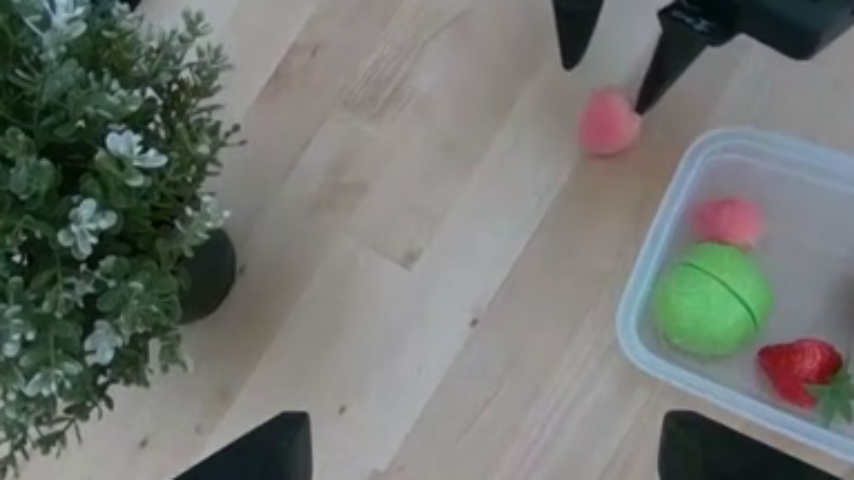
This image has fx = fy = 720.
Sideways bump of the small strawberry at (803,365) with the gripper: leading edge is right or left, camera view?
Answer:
Right
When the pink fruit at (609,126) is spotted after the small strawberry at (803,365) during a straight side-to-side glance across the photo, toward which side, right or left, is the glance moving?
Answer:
Left
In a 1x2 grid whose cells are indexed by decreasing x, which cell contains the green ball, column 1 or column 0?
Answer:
Column 0
